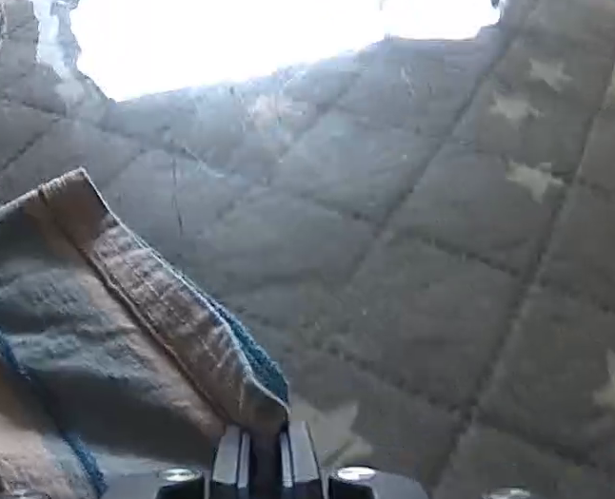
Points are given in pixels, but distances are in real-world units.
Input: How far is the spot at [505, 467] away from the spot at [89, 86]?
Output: around 10.0 inches
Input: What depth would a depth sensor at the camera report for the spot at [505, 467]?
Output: around 6.6 inches
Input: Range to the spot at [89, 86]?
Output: around 12.6 inches
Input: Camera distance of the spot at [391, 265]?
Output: around 8.7 inches
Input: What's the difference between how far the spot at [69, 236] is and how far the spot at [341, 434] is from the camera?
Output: around 1.5 inches
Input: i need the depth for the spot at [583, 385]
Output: around 7.2 inches
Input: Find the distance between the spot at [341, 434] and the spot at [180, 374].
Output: around 1.8 inches
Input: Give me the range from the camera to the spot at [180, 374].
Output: around 6.5 inches
